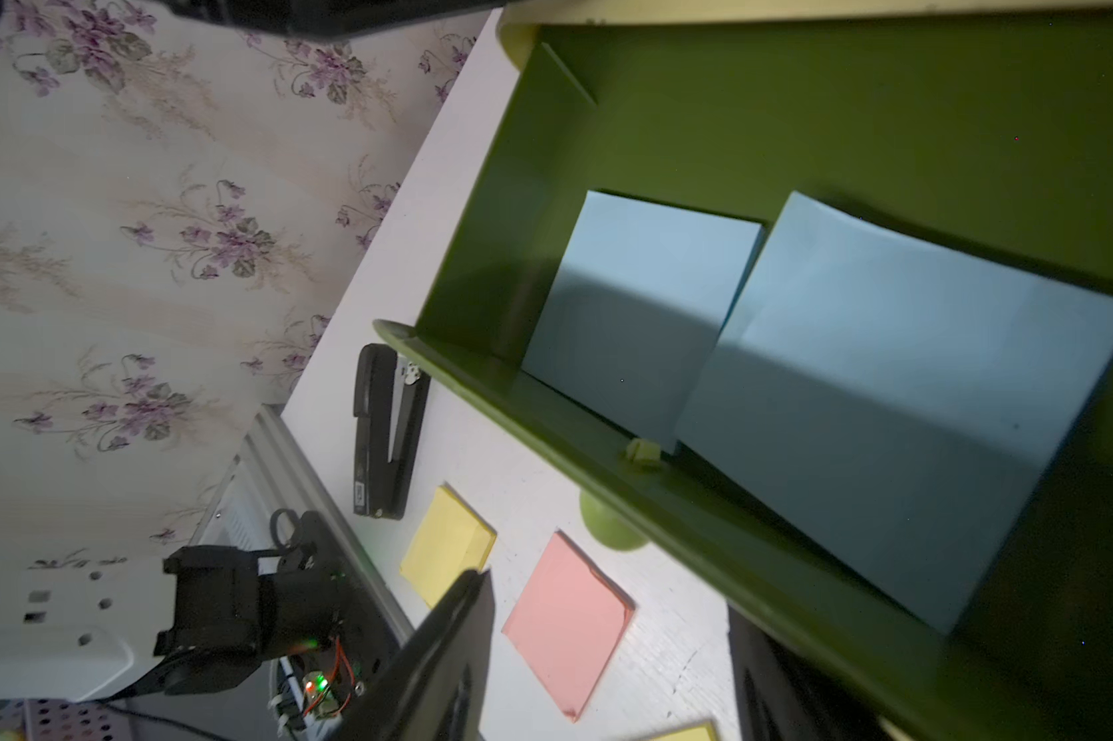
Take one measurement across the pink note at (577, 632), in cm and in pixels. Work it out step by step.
Real span ≈ 7.6 cm
Opposite edges: (517, 600), (612, 651)
Span in pixels = √((612 − 517)² + (651 − 600)²) = 108 px
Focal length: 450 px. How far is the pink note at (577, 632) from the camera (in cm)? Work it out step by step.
Depth = focal length × real span / span in pixels = 450 × 7.6 / 108 = 31.7 cm
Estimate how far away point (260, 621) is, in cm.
34.2
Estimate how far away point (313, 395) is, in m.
0.55
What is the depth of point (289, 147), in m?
0.53
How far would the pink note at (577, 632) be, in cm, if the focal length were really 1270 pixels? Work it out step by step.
Depth = focal length × real span / span in pixels = 1270 × 7.6 / 108 = 89.4 cm
